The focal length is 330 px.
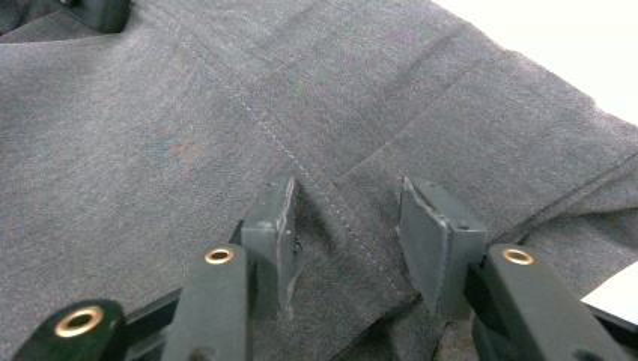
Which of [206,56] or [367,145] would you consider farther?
[206,56]

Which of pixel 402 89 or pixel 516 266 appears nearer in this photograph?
pixel 516 266

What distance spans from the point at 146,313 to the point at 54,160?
5.24 inches

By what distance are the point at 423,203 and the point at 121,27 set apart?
204mm

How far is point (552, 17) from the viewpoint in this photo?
170 millimetres

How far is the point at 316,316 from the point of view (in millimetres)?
94

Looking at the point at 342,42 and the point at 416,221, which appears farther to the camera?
the point at 342,42

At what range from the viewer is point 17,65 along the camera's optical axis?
177 millimetres

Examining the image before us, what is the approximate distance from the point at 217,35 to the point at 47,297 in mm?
136

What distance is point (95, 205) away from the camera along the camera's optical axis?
0.428 feet

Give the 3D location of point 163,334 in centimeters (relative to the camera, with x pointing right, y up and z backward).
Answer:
(-3.0, -3.0, -6.3)

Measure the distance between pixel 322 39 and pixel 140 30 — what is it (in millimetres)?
109

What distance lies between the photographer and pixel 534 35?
0.166 meters

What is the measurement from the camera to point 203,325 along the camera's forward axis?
1.98 inches

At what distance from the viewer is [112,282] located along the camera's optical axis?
0.363ft

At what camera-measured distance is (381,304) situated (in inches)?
3.62

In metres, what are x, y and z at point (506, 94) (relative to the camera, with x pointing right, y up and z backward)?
(0.073, 0.034, -0.127)

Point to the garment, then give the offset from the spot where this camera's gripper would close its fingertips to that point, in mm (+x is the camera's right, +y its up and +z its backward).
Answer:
(149, 113), offset (-91, 39, -47)
